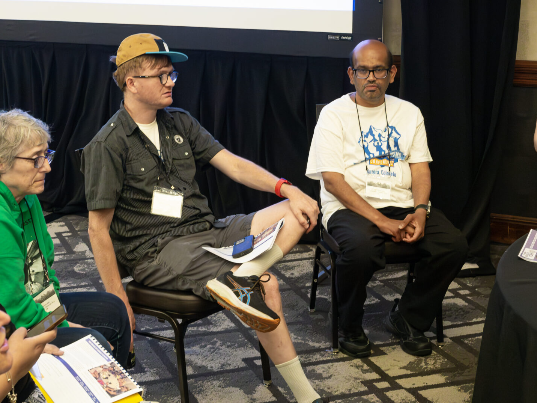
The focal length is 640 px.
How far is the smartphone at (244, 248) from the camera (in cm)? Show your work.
Edges: (253, 235), (233, 258)
Real span across the view: about 10.6 cm
Span in pixels = sqrt((253 - 233)^2 + (258 - 235)^2) = 30 px
Distance = focal length * real span / span in pixels = 640 * 10.6 / 30 = 226.1 cm
